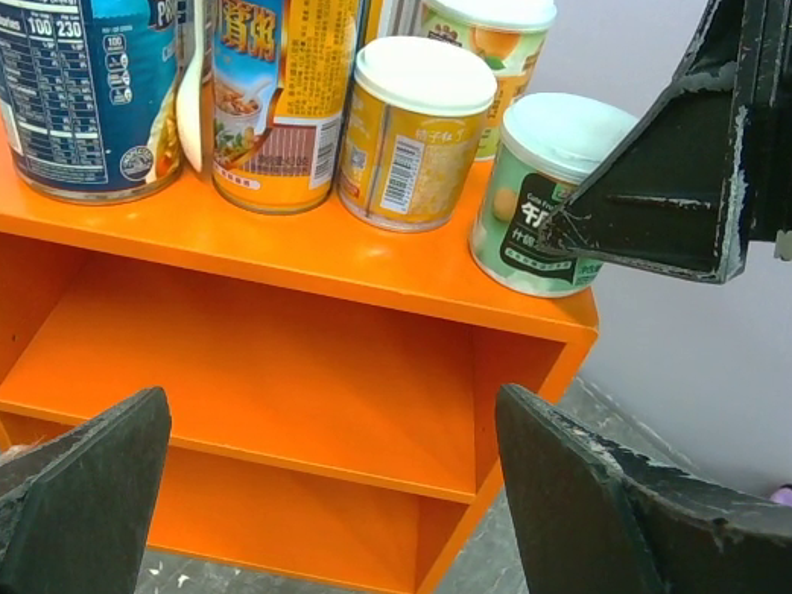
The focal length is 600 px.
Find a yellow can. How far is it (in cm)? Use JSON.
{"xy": [423, 91], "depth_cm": 25.3}
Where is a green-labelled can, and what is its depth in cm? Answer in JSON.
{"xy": [558, 134], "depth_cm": 24.5}
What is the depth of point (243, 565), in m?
0.510
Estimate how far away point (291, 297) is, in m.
0.486
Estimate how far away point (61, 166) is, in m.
0.268
